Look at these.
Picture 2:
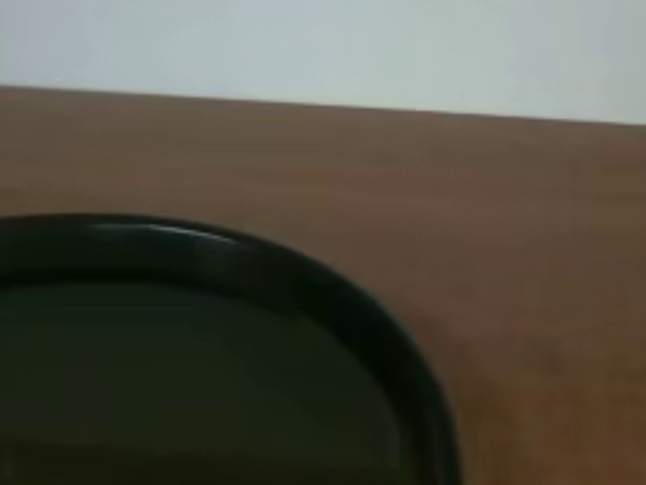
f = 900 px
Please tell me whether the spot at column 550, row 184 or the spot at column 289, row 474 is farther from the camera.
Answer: The spot at column 550, row 184.
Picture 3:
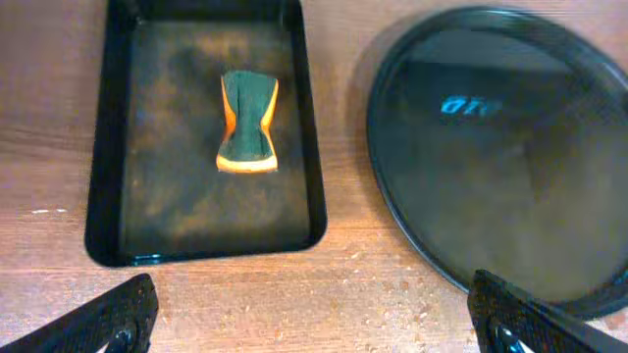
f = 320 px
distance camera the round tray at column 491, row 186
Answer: 342 mm.
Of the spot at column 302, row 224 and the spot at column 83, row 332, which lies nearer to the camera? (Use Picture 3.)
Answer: The spot at column 83, row 332.
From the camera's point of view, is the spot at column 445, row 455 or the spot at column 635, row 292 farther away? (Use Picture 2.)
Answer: The spot at column 635, row 292.
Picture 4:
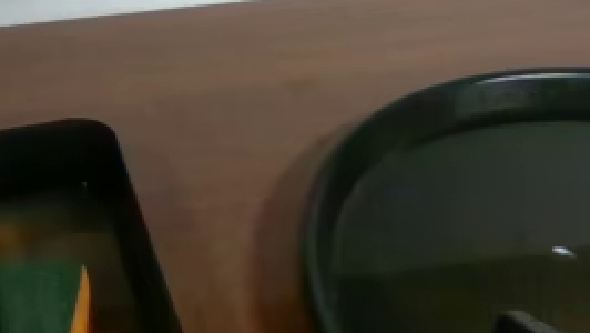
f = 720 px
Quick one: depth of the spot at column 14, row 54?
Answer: 538 mm.
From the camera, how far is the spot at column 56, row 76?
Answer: 509 mm.
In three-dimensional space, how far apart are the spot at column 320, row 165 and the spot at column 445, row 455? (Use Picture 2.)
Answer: 287 mm.
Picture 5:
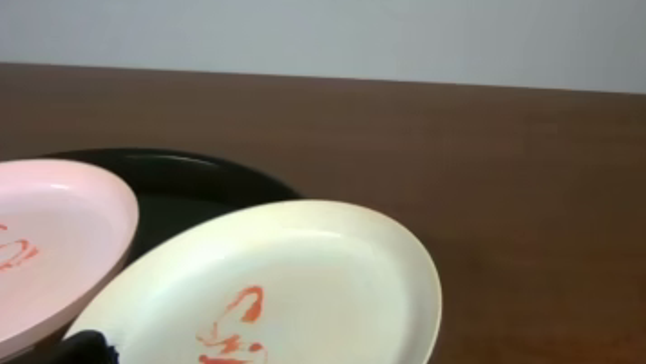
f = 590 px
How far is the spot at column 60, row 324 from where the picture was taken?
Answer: 326 mm.
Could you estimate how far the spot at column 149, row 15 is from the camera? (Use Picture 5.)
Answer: 641 mm.
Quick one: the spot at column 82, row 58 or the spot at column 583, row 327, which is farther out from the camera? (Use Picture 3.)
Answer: The spot at column 82, row 58.
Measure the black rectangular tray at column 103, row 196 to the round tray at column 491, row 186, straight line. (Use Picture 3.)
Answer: 375 mm.
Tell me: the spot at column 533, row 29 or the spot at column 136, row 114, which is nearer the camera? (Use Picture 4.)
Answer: The spot at column 136, row 114.
